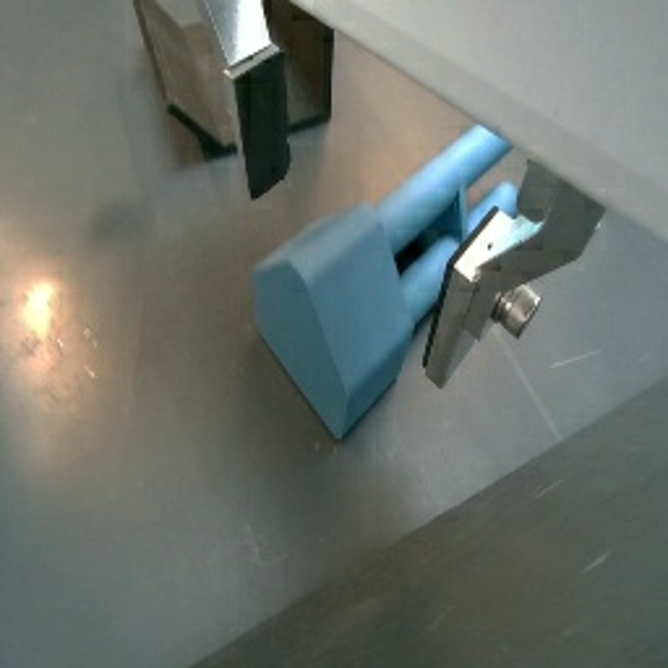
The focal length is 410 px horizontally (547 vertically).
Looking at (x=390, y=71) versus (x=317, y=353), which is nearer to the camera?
(x=317, y=353)

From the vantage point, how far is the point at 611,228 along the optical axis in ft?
0.818

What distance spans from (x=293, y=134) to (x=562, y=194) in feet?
0.733

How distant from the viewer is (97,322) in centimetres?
20.9

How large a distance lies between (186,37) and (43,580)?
0.946 feet

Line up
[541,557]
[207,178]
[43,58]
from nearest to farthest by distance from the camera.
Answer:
[541,557] < [207,178] < [43,58]

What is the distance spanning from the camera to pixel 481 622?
118 mm

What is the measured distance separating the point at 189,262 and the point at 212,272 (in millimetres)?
15

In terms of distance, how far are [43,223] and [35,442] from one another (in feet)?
0.355

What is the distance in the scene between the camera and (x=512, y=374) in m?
0.204

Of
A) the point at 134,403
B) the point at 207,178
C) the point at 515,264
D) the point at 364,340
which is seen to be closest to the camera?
the point at 515,264

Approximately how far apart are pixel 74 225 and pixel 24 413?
0.091 metres

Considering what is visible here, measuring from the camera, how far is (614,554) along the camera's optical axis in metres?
0.123

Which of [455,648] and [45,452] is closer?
[455,648]

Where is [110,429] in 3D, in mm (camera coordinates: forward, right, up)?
(185, -99, -33)

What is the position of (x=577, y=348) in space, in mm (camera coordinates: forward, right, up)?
(211, 132, -6)

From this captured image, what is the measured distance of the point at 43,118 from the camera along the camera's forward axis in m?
0.278

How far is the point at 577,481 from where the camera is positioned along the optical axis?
0.155m

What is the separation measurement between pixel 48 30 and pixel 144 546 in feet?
1.087

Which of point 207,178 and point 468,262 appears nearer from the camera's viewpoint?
point 468,262

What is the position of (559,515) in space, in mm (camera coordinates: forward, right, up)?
(144, 83, -49)

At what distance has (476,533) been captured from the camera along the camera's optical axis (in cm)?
15.0

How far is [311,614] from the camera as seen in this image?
0.143 m
